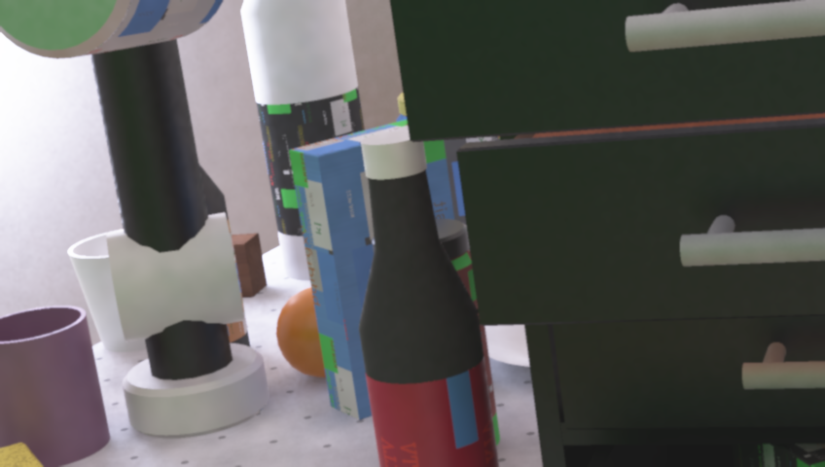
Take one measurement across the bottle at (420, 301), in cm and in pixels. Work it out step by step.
True span ≈ 5.3 cm
Edges: (362, 310), (469, 295)
Apparent span = √((469 − 362)² + (310 − 295)²) = 108 px
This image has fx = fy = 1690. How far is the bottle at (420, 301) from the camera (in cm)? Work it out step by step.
Distance = focal length × true span ÷ apparent span = 1690 × 5.3 ÷ 108 = 82.9 cm
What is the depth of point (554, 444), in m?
0.795
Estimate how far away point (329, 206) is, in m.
1.072
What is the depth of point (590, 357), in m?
0.764
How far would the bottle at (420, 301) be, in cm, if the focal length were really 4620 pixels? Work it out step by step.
Distance = focal length × true span ÷ apparent span = 4620 × 5.3 ÷ 108 = 226.7 cm
